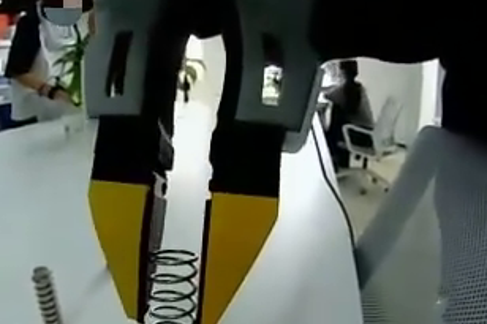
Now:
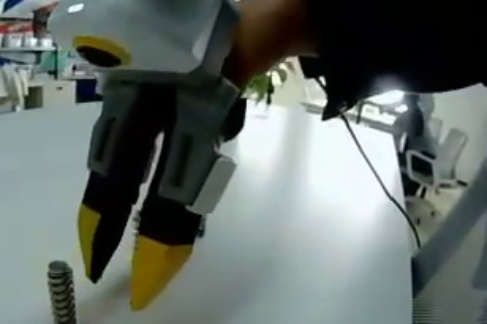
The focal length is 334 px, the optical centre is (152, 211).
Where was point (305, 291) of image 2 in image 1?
[239, 307]
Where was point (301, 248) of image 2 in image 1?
hidden
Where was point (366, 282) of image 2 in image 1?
[306, 281]
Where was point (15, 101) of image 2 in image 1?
out of view
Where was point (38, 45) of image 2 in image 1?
out of view
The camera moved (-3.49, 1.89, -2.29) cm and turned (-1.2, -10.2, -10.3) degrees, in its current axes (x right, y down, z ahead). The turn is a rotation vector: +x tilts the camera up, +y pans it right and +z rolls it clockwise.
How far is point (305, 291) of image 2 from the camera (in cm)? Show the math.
Same point in image 1: (239, 307)
Lens distortion: too large to triangulate
Depth by eye ≈ 27.5 cm
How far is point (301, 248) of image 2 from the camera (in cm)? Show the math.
Same point in image 1: hidden, so can't triangulate
Depth by eye ≈ 34.7 cm
